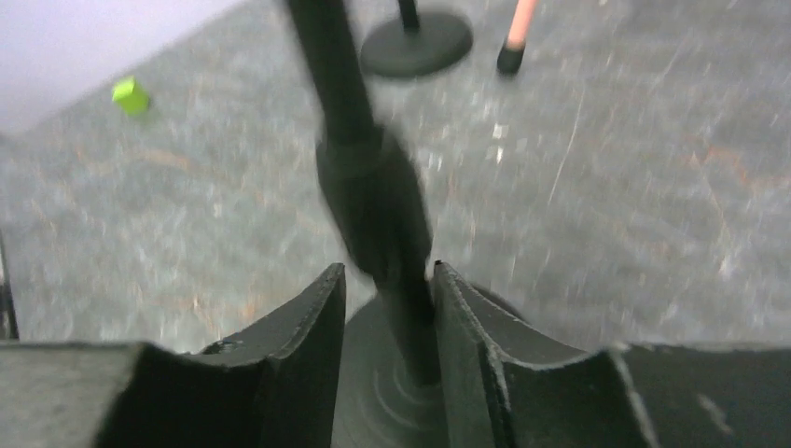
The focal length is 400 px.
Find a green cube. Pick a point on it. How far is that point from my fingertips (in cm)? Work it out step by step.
Where the fingertips would meet: at (389, 270), depth ≈ 15.0 cm
Green cube: at (130, 97), depth ≈ 44.6 cm
Forward = object depth - fingertip depth = 44.6 - 15.0 = 29.6 cm
Right of the fingertips ≈ -29.2 cm
Down from the fingertips ≈ -15.9 cm
Total distance = √(forward² + right² + down²) = √(29.6² + (-29.2)² + (-15.9)²) = 44.5 cm
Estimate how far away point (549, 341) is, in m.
0.079
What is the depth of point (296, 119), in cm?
37.1
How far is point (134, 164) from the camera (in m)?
0.390
